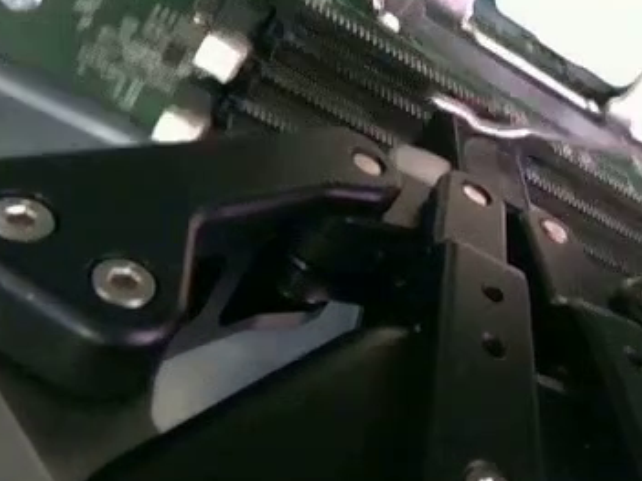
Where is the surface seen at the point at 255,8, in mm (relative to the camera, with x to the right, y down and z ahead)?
(-13, -45, 139)

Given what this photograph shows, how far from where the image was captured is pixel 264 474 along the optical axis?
6.8 cm

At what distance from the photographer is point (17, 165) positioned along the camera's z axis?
8.4 centimetres

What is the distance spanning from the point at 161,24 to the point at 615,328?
0.379ft

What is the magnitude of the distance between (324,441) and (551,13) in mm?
109

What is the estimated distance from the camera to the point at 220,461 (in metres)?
0.07

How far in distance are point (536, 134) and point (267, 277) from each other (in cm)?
9.0

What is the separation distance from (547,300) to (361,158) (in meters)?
0.04

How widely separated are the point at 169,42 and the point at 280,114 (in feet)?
0.10

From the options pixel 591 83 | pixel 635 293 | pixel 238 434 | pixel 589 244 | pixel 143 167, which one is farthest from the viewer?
pixel 589 244

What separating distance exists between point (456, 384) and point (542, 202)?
0.12 metres

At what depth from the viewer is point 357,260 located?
11.3cm

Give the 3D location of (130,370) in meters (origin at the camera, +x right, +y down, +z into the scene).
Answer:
(-0.018, 0.012, 0.075)

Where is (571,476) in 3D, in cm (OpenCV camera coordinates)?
(2.8, 2.6, 7.9)

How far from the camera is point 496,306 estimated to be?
91 millimetres

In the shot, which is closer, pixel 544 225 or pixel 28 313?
pixel 28 313

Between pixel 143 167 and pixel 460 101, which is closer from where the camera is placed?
pixel 143 167

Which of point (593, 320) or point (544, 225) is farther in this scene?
point (544, 225)

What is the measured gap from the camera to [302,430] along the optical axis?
73mm

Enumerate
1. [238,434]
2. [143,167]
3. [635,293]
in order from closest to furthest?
[238,434]
[143,167]
[635,293]

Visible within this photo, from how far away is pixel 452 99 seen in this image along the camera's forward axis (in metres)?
0.17

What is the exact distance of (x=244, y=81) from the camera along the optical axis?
0.510 ft

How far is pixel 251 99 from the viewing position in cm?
16.7
